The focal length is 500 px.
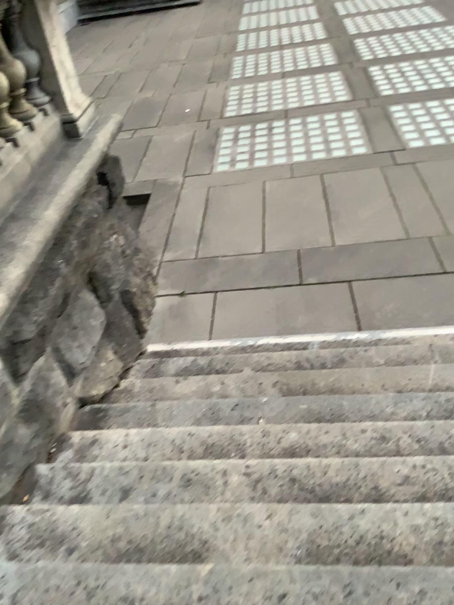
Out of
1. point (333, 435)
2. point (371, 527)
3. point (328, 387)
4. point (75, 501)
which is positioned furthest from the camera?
point (328, 387)

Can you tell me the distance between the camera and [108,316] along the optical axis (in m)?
3.75

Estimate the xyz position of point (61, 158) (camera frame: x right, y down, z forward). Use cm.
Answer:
(-110, -92, 333)

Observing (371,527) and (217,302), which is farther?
(217,302)

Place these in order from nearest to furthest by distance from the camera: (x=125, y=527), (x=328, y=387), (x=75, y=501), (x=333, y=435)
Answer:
(x=125, y=527) < (x=75, y=501) < (x=333, y=435) < (x=328, y=387)

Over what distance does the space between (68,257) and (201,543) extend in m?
1.80

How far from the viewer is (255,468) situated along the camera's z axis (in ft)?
8.09

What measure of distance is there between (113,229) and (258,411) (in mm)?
1842

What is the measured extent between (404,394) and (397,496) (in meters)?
0.98

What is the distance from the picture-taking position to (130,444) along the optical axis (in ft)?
9.16

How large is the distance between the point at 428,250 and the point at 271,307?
168cm

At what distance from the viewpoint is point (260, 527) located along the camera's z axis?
2.06 metres

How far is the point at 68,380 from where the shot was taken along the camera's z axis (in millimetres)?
3113

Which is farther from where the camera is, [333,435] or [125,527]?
[333,435]

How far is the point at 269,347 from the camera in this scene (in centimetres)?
412

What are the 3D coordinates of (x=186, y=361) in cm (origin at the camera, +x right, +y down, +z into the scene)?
(-31, 53, 403)

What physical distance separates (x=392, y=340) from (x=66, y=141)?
286cm

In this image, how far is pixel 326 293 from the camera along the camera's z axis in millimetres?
4711

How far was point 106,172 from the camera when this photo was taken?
395 centimetres

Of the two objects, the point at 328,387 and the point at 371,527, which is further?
the point at 328,387

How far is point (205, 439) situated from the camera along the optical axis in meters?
2.75

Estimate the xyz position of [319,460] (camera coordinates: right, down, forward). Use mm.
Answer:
(463, 819, 2486)

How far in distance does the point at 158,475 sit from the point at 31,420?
731 mm
